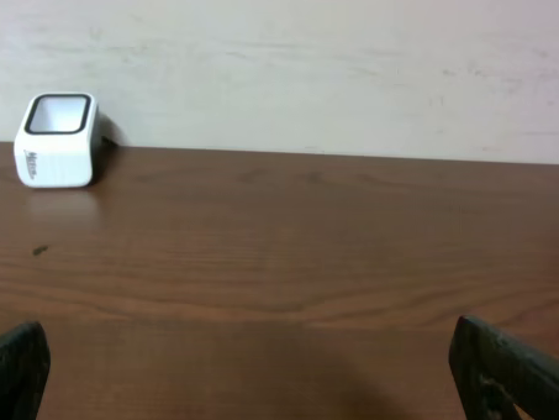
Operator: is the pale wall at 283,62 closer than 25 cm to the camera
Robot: no
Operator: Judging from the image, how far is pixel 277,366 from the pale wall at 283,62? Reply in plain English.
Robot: Best guess: 40.7 cm.
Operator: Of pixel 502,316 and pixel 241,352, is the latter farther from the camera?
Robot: no
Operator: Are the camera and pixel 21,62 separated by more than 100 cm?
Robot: no
